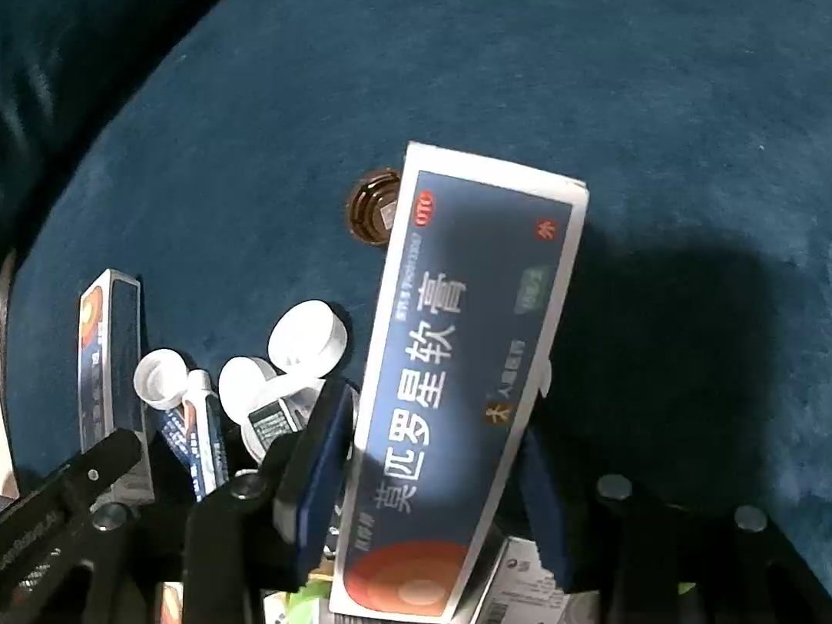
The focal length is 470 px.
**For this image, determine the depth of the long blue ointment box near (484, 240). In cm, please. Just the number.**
8.9

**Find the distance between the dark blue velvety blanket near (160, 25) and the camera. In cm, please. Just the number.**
23.3

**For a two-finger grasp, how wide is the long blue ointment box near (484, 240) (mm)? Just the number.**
36

